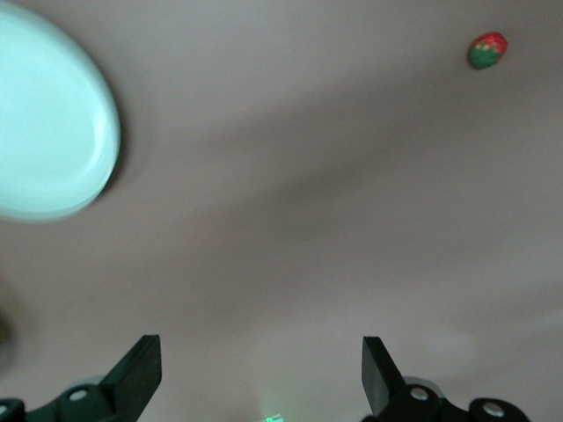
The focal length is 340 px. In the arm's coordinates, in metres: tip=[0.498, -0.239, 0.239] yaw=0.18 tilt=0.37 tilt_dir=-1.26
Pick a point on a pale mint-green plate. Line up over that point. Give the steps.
Pale mint-green plate: pixel (59, 122)
Going straight down, the gripper lands at: (263, 173)
Gap right in the image ≈ -0.206 m
Gap up in the image ≈ 0.065 m
Image right, in the arm's axes = (cos(yaw), sin(yaw)) = (cos(0.18), sin(0.18)) = (0.984, 0.179)
Image up, in the arm's axes = (-sin(yaw), cos(yaw)) = (-0.179, 0.984)
Move = gap right × image right + gap up × image up = -0.206 × (0.984, 0.179) + 0.065 × (-0.179, 0.984) = (-0.214, 0.027) m
Goal = tip + move = (0.498, -0.239) + (-0.214, 0.027) = (0.284, -0.212) m
Length of the move = √((-0.214)² + 0.027²) = 0.216 m
Lined up already (within 0.02 m)? 0.216 ≥ 0.02, so no
